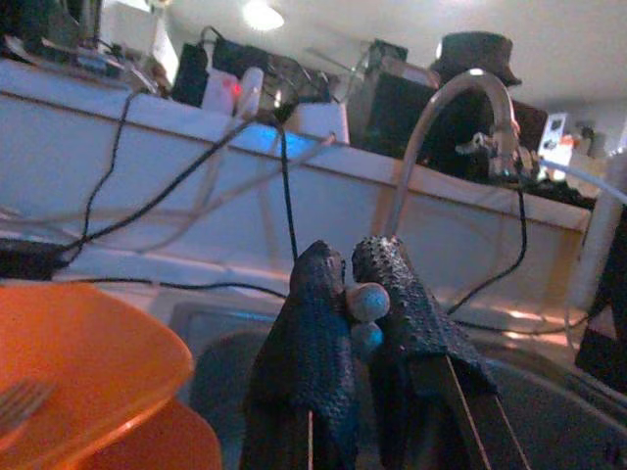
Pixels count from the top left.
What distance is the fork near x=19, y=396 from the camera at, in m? 0.231 meters.
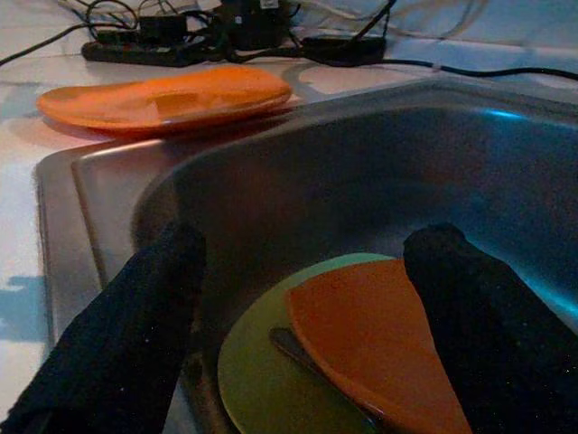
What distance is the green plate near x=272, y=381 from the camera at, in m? 0.276 meters.
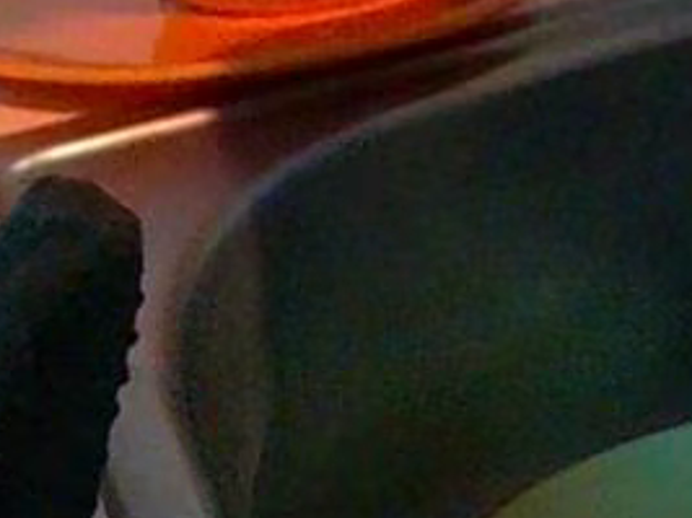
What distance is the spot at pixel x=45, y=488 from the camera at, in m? 0.078 meters.
